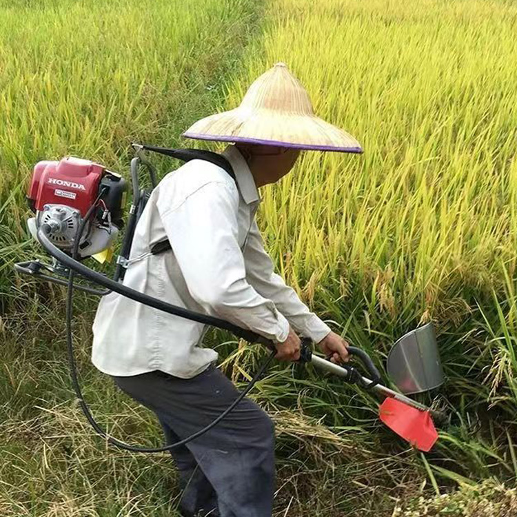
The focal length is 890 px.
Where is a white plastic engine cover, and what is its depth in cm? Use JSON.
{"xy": [70, 228], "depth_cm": 241.4}
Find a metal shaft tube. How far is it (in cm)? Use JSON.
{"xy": [367, 381], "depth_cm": 277.0}
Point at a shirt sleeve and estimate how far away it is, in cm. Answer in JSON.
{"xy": [218, 260], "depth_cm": 218.2}
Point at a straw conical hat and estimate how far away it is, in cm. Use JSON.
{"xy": [274, 118], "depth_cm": 238.8}
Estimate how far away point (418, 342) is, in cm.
283.0
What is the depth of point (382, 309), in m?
3.007
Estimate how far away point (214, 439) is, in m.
2.558
